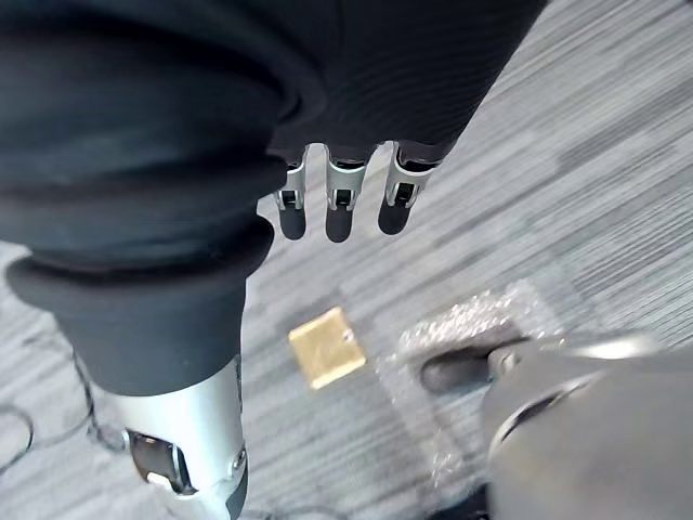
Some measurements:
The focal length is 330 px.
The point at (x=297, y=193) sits 132 millimetres from the camera.
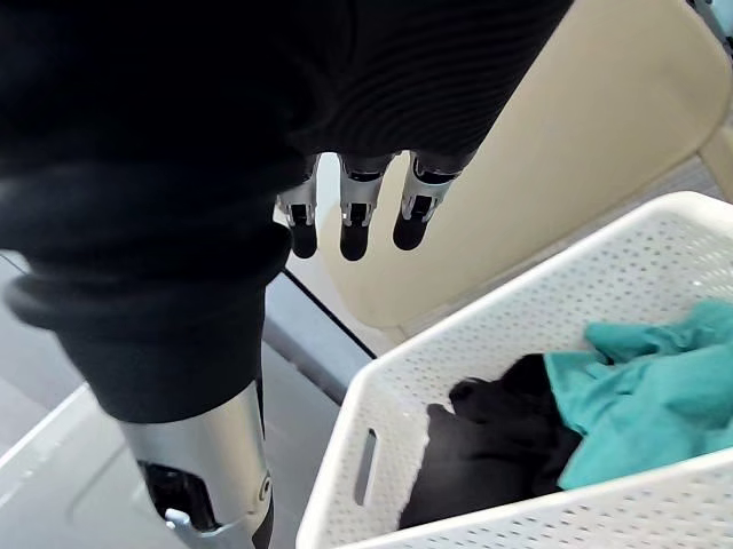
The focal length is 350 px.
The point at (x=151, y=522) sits 388 millimetres from the camera.
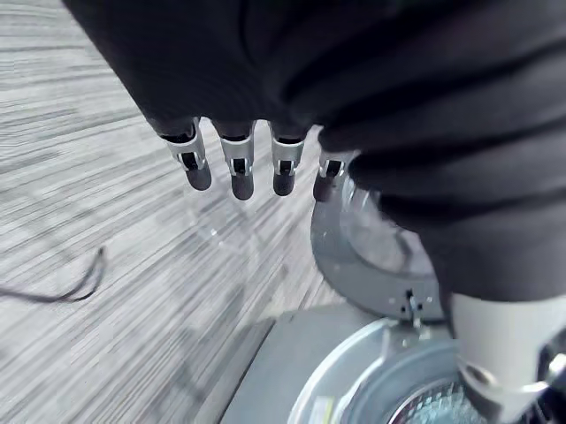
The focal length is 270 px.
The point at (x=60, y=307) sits 350 millimetres from the camera.
